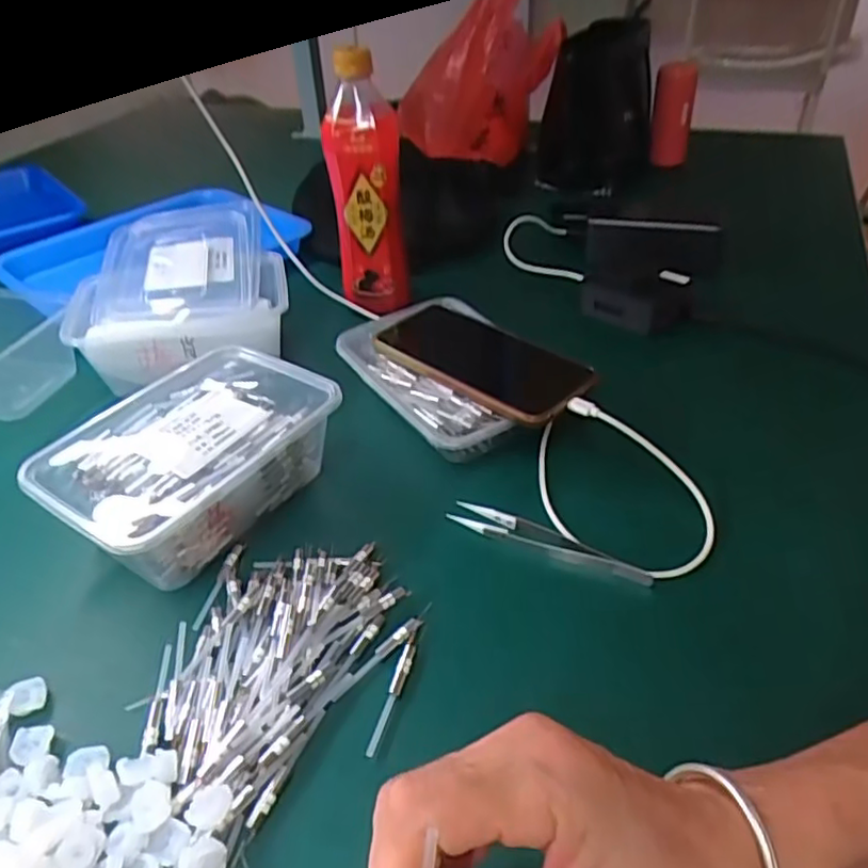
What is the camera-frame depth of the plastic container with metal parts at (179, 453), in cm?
44.2
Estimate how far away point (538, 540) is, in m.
0.41
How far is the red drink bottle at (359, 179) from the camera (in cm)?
58.7
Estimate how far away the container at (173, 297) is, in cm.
60.8
